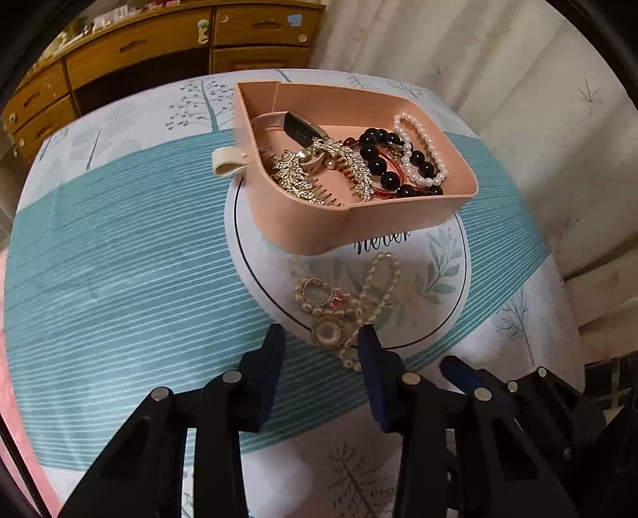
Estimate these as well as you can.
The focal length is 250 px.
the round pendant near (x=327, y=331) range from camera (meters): 0.136
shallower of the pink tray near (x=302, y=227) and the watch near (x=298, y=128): pink tray
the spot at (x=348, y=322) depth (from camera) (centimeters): 14.0
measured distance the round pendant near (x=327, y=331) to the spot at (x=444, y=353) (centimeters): 8.8
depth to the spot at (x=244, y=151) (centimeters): 13.3
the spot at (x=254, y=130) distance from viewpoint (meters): 0.168
